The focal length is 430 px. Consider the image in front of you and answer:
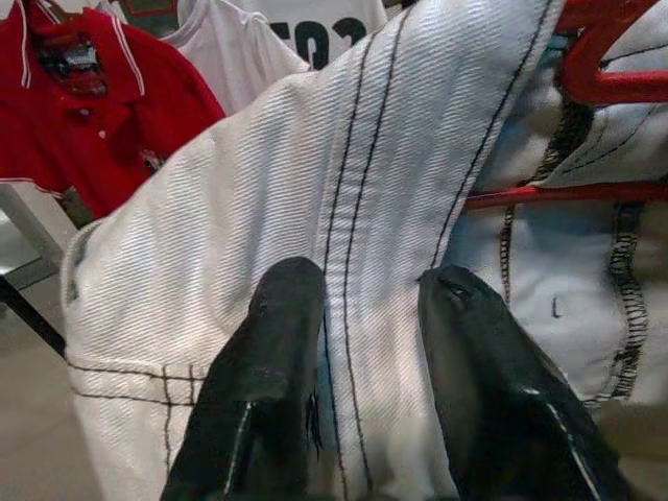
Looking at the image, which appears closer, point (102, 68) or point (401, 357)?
point (401, 357)

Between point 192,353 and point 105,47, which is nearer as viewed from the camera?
point 192,353

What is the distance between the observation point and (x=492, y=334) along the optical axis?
72mm

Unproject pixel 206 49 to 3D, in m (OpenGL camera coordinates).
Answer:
(-0.189, 0.296, -0.612)

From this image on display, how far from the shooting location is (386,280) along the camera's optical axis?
10.8cm

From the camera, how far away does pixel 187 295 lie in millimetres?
113

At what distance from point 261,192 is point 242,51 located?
22.92 inches

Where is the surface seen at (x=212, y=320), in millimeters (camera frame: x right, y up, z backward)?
(-31, -17, -106)

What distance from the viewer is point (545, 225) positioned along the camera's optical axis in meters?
0.121

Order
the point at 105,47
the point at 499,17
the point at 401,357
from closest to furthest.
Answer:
1. the point at 499,17
2. the point at 401,357
3. the point at 105,47

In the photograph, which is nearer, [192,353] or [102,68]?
[192,353]

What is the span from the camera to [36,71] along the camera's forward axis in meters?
0.573

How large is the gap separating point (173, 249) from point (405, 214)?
6.7cm

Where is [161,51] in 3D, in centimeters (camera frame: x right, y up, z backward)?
(-22.4, 25.8, -53.9)

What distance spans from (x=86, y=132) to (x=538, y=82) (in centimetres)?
69.4

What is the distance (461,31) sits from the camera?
85 millimetres

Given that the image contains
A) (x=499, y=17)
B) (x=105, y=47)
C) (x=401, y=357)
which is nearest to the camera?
(x=499, y=17)

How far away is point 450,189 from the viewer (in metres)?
0.100

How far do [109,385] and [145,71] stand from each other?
565 mm

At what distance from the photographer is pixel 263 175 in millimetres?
114

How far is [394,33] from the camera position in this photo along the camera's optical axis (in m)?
0.093

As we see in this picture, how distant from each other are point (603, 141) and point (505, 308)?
5.1cm

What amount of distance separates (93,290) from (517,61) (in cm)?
12.1
